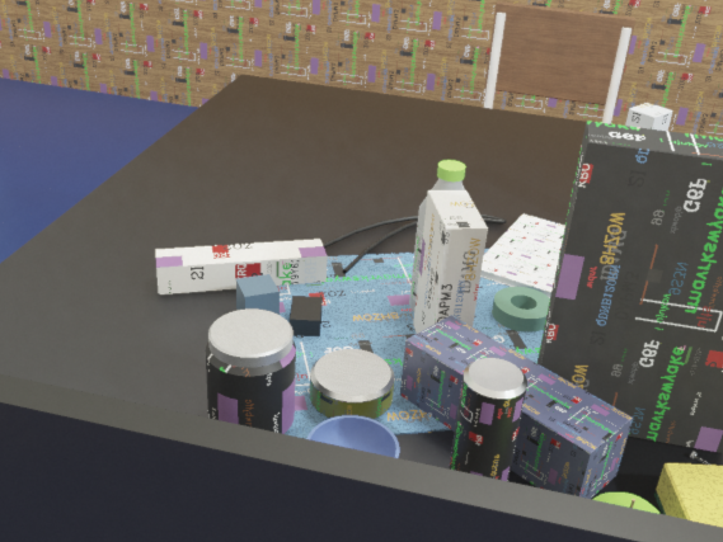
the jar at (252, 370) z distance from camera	739 mm
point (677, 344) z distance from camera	766 mm
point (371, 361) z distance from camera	852 mm
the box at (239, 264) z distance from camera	1004 mm
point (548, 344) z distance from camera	795 mm
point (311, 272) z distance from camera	1035 mm
